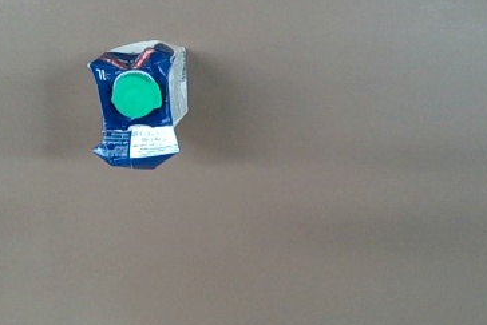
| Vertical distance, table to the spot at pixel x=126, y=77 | 0.195 meters |
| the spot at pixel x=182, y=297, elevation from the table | 0.000 meters |
